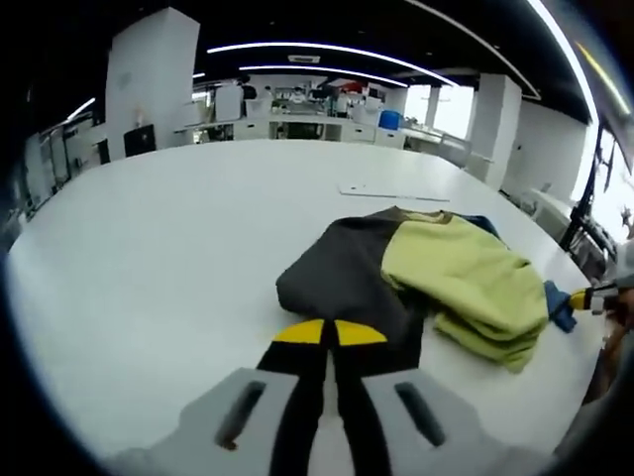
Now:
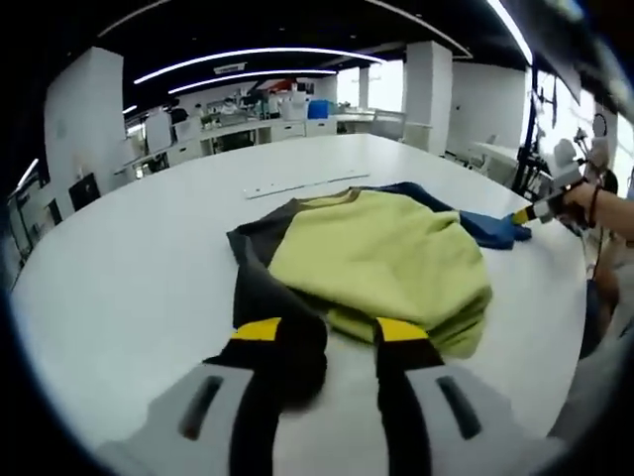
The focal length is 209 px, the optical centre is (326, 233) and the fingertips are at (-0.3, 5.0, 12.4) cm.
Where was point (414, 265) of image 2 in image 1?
[502, 289]
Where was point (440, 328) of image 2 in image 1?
[512, 343]
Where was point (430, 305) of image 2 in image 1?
[513, 321]
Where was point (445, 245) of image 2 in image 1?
[524, 279]
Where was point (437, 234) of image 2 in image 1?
[518, 270]
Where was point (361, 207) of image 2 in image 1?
[454, 231]
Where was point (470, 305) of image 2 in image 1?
[532, 330]
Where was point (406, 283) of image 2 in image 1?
[496, 301]
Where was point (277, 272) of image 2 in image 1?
[392, 272]
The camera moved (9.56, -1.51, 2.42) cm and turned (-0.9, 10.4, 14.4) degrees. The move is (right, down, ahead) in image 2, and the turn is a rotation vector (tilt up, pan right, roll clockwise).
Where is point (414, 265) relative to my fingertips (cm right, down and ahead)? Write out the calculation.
Match in image 1: (502, 289)
Lens distortion: too large to triangulate
Depth ≈ 17.6 cm
Right of the camera ≈ 8.0 cm
Down from the camera ≈ 2.9 cm
From the fingertips = (right, down, depth) - fingertips = (8.0, 2.9, 17.6) - (-0.3, 5.0, 12.4) = (8.3, -2.1, 5.2) cm
Between the fingers? no
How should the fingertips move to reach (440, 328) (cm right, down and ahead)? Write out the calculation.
Match in image 1: (512, 343)
Lens distortion: too large to triangulate
Depth ≈ 13.5 cm
Right of the camera ≈ 9.0 cm
Down from the camera ≈ 7.5 cm
From the fingertips = (right, down, depth) - fingertips = (9.0, 7.5, 13.5) - (-0.3, 5.0, 12.4) = (9.3, 2.5, 1.1) cm
Between the fingers? no
